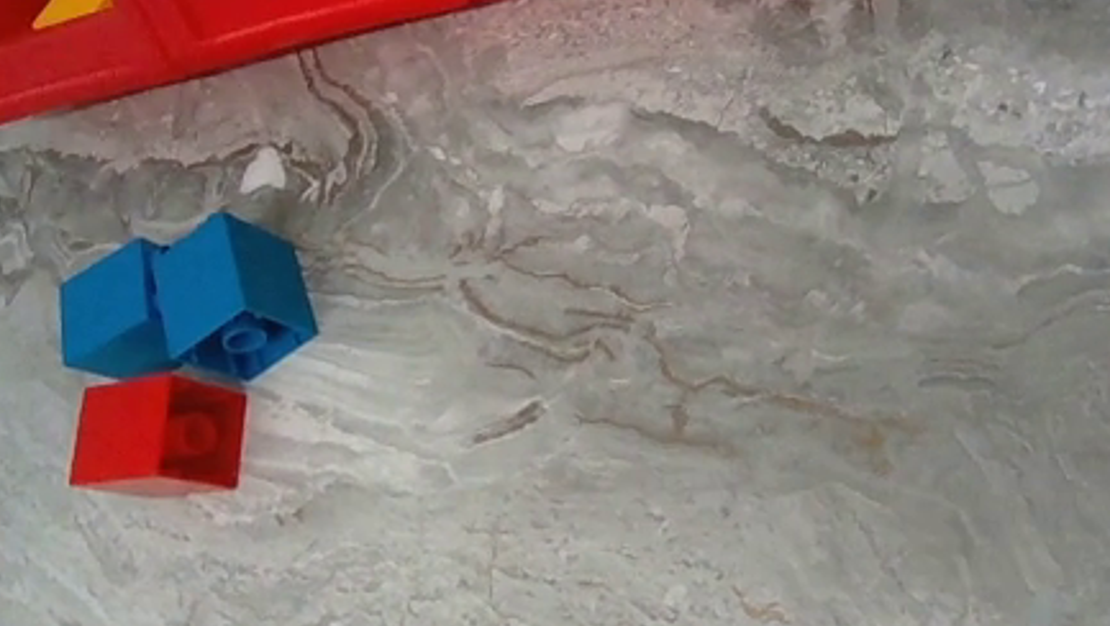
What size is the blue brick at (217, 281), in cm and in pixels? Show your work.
Physical span ≈ 4.9 cm
Endpoints: (185, 236), (275, 364)
Span in the image = √((275 - 185)² + (364 - 236)²) = 156 px
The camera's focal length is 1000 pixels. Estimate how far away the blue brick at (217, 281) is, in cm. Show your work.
Distance = focal length · physical span / span in the image = 1000 · 4.9 / 156 = 31.4 cm
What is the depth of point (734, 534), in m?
0.249
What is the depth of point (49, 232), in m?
0.402
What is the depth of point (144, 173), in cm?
38.7
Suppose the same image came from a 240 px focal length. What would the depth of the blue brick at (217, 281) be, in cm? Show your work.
Distance = focal length · physical span / span in the image = 240 · 4.9 / 156 = 7.5 cm
